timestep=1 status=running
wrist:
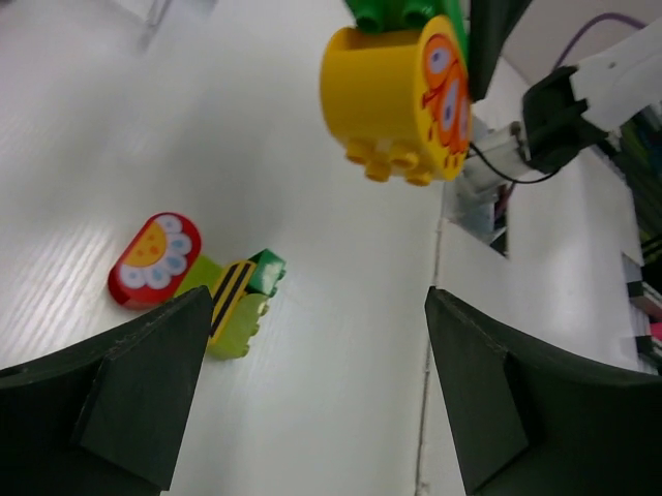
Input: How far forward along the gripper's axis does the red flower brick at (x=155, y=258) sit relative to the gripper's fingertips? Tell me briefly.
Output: 7.6cm in the pointing direction.
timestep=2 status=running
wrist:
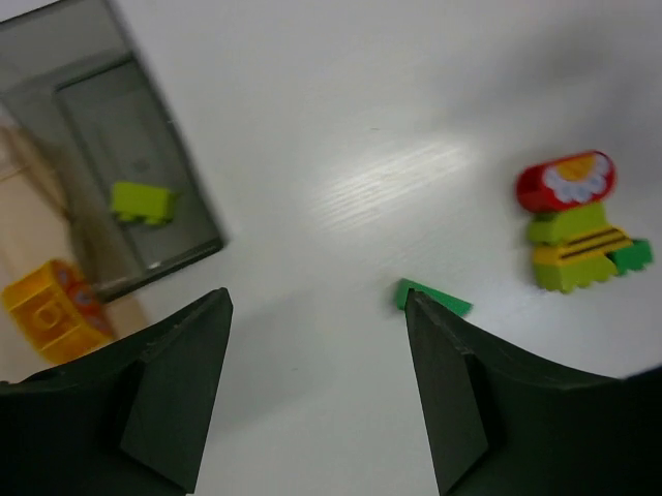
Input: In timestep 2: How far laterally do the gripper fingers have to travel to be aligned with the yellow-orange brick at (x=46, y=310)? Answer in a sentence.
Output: That's 16.8cm to the left.
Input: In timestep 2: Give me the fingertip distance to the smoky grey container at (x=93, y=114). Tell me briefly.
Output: 23.8cm, roughly.
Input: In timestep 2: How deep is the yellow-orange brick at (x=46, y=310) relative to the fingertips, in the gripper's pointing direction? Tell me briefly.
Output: 4.7cm more.
